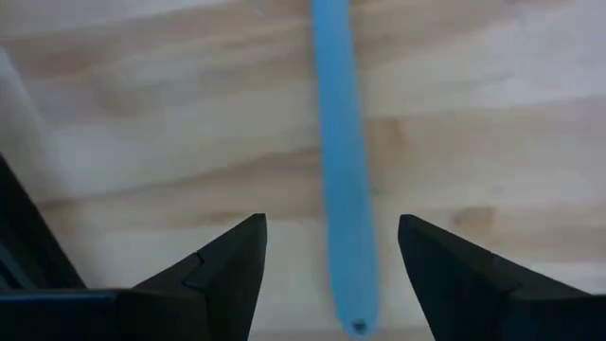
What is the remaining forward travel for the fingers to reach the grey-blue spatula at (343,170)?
Something like 24 millimeters.
